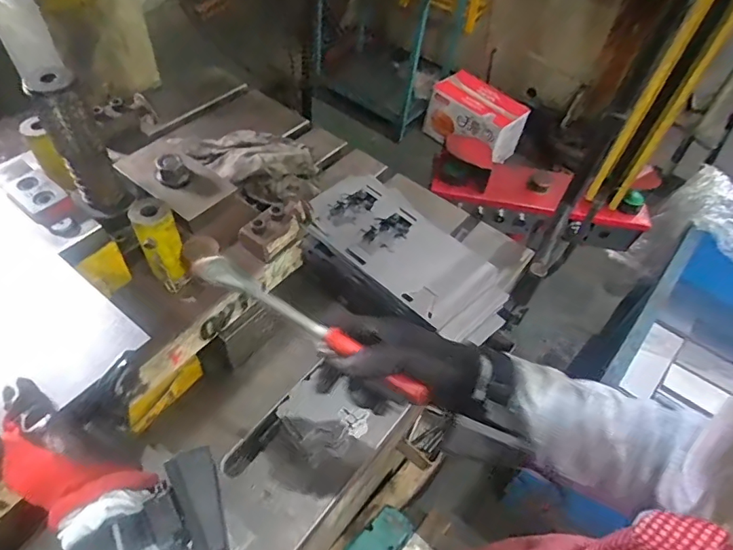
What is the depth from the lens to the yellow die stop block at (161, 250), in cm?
52.3
